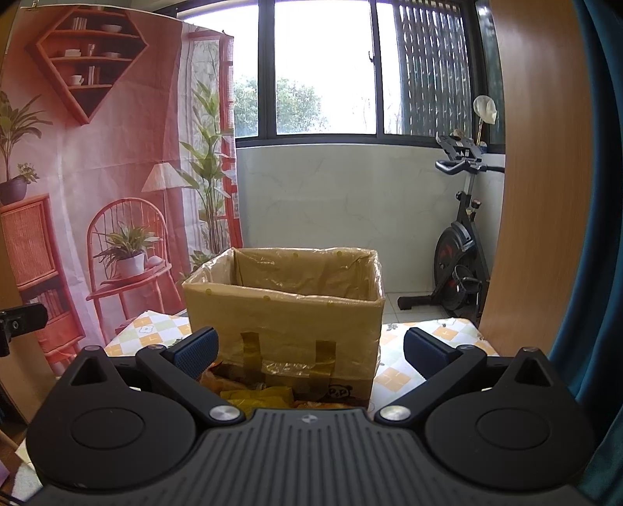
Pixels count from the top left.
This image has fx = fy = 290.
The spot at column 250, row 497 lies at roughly 3.3 cm from the camera.
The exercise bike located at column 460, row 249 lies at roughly 142.5 cm from the camera.
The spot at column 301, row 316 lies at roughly 37.7 cm from the camera.
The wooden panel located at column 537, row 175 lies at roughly 44.5 cm from the camera.
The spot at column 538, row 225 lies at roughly 45.6 cm from the camera.
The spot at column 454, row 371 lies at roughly 7.0 cm from the camera.
